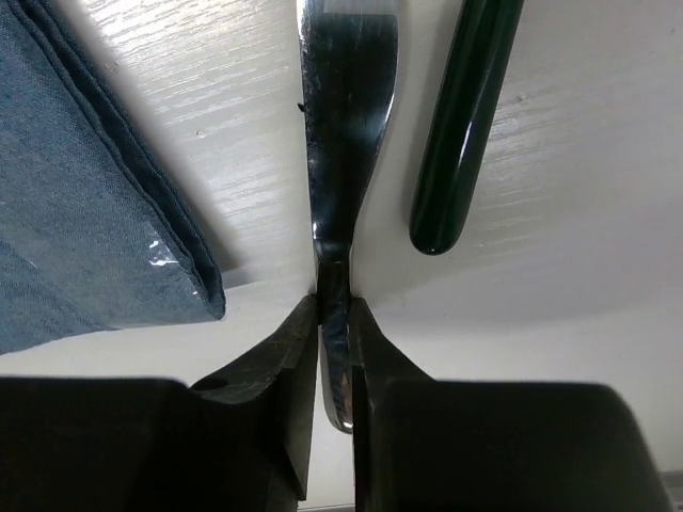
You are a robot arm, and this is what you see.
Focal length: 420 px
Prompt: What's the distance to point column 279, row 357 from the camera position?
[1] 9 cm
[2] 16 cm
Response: 1

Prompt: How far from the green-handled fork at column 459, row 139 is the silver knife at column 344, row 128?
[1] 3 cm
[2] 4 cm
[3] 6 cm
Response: 1

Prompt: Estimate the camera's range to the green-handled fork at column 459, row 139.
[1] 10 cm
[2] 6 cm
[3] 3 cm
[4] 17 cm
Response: 1

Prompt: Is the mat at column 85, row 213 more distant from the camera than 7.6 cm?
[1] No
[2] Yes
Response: 2

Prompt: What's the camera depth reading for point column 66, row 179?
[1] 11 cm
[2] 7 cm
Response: 1

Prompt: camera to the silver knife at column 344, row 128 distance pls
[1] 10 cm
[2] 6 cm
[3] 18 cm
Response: 1

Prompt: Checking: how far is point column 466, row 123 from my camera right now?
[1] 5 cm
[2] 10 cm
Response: 2

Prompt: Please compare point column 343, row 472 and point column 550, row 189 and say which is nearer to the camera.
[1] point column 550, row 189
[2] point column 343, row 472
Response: 1

